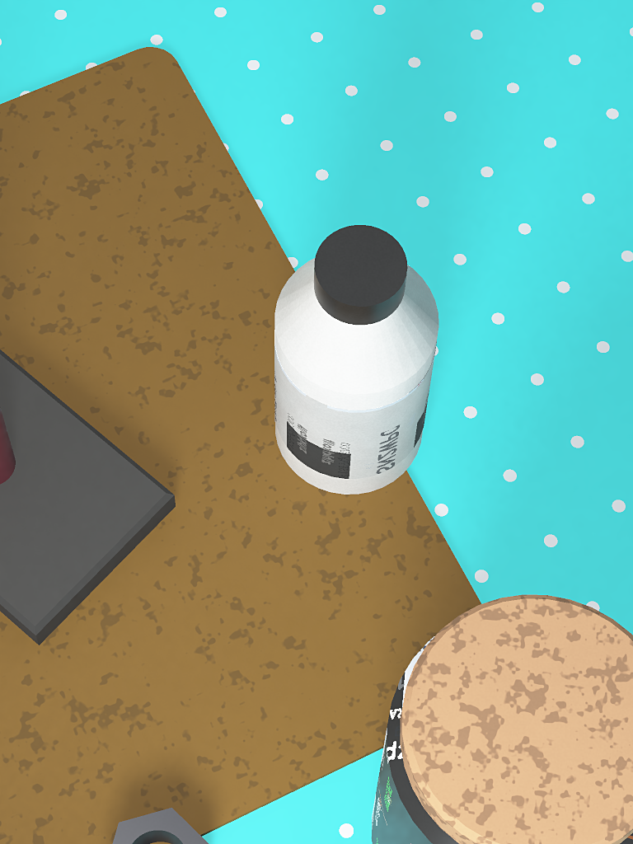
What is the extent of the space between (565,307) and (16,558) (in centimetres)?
23.4

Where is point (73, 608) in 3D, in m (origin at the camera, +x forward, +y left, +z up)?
(0.745, 0.087, -0.067)

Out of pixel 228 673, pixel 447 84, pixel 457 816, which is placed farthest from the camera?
pixel 447 84

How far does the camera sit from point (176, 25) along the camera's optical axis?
0.857 m

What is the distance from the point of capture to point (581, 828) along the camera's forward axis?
58.1cm

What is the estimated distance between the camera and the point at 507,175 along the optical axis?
83.0cm

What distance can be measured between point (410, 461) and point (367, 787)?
123mm

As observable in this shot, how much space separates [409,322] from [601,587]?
0.140 metres

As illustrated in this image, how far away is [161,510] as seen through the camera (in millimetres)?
753

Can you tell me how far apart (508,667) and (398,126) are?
307 millimetres

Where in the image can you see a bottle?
(354,363)

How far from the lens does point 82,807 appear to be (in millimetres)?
718

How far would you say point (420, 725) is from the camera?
0.592 metres

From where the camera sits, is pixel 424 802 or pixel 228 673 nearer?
pixel 424 802

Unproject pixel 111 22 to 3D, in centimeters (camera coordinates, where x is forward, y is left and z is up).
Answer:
(85.7, 8.5, 16.5)

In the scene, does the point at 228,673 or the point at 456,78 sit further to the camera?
the point at 456,78

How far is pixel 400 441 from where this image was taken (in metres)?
0.739

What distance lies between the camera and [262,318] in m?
0.798
